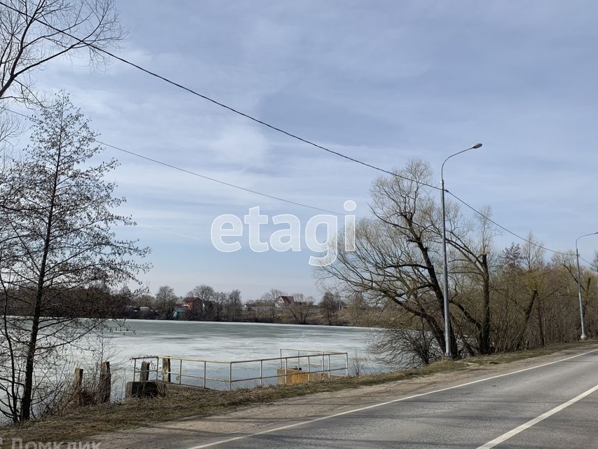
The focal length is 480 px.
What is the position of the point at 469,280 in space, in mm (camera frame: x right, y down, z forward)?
(10474, 3476, 29645)

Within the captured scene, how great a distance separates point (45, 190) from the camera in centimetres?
1092

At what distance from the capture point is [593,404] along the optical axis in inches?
391

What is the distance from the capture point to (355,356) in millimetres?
38663

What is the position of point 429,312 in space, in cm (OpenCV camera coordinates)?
(780, 527, 2878)

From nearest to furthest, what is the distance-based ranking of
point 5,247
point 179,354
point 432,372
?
point 5,247
point 432,372
point 179,354

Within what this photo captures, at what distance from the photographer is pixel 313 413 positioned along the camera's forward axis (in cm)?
931

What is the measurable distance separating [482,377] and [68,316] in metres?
12.0

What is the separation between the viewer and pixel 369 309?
29324 mm

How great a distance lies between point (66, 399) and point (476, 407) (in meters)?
9.79

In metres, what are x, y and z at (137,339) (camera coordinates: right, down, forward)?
(-19.37, 13.71, 56.35)

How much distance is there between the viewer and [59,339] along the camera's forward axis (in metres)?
11.1

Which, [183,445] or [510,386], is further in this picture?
[510,386]

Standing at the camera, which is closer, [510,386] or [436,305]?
[510,386]

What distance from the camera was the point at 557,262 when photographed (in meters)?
52.5

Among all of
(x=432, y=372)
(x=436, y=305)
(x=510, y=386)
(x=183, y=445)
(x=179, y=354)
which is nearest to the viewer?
(x=183, y=445)

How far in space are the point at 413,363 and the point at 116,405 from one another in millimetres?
24141

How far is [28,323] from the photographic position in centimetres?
1070

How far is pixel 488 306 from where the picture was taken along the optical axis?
2815 cm

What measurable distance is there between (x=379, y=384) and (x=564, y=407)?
5.40 m

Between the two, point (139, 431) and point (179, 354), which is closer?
point (139, 431)

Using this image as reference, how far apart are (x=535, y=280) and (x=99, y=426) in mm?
32515

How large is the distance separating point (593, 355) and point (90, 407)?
78.1 ft
